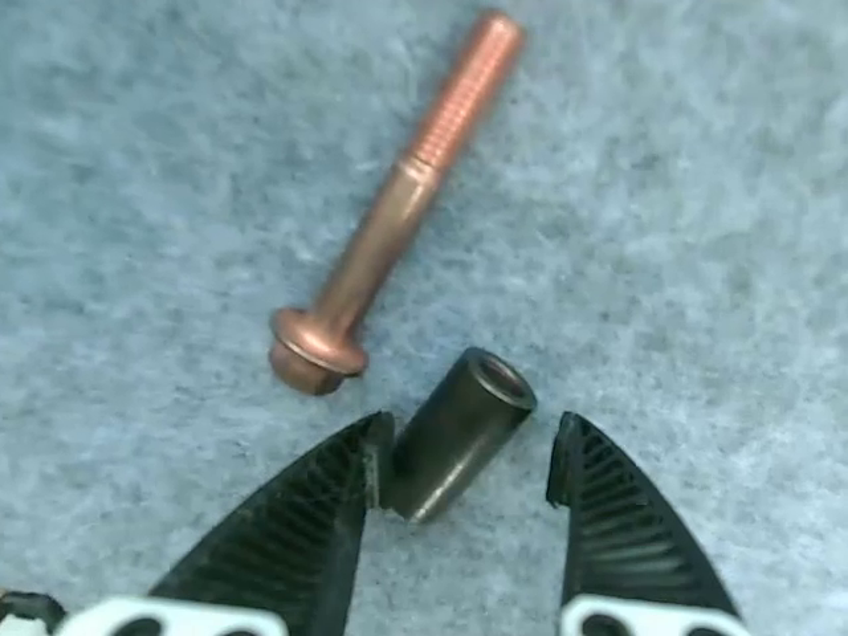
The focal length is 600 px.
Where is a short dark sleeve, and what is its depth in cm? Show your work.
Pixel: (463, 427)
Opposite edges: (395, 510), (510, 366)
Span in the image = √((510 - 395)² + (510 - 366)²) = 184 px
Actual span ≈ 3.7 cm
Depth = focal length · actual span / span in the image = 600 · 3.7 / 184 = 12.1 cm
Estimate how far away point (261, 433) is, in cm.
13.4
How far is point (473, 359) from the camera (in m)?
0.12
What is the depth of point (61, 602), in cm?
15.4
